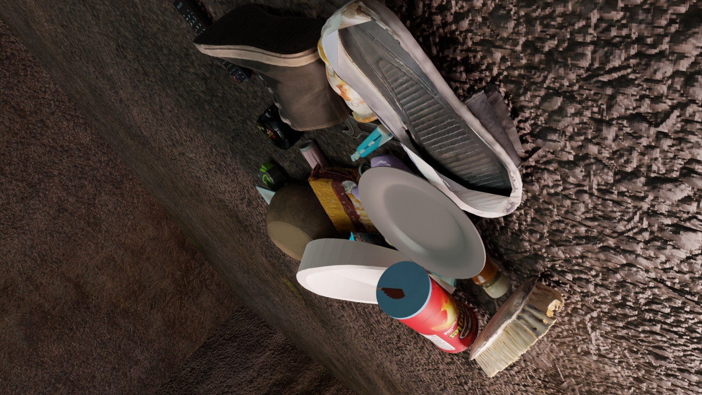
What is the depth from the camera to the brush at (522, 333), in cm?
70.3
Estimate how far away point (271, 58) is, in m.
0.59
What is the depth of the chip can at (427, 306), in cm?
76.6
